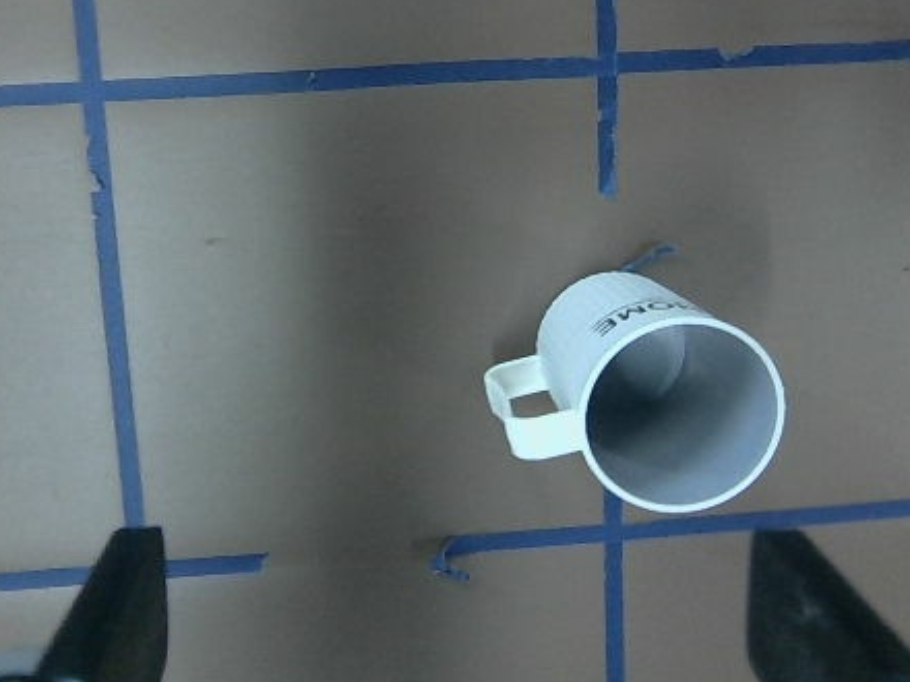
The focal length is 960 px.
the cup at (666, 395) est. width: 0.111 meters
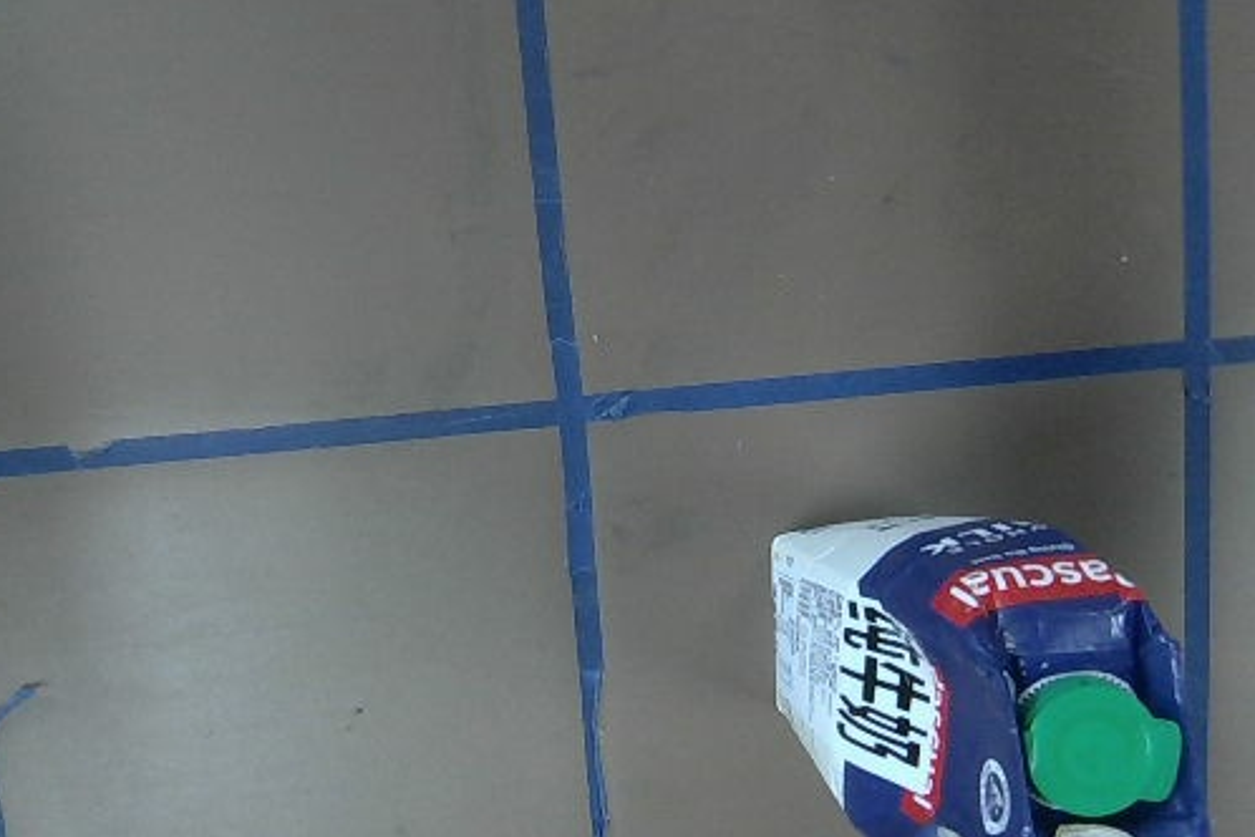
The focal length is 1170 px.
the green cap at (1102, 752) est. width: 0.035 meters
